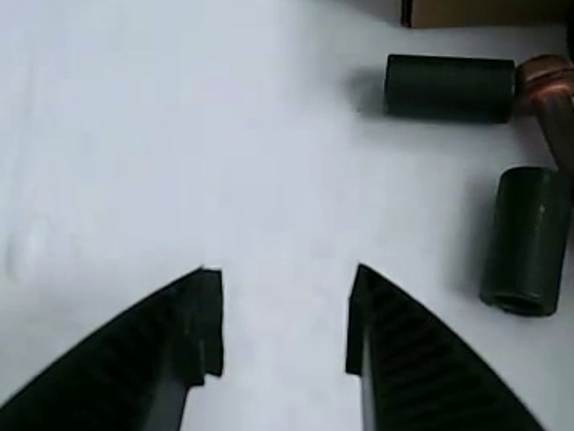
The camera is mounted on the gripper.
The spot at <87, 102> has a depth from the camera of 21.8 centimeters.
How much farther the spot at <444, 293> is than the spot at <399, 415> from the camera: 9.0 centimeters.
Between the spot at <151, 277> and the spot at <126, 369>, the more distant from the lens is the spot at <151, 277>.
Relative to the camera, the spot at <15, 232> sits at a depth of 20.1 centimeters.
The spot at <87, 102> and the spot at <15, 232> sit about 4.6 centimeters from each other.
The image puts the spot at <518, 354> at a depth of 17.9 centimeters.
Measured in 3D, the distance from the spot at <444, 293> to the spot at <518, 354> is 2.2 centimeters.
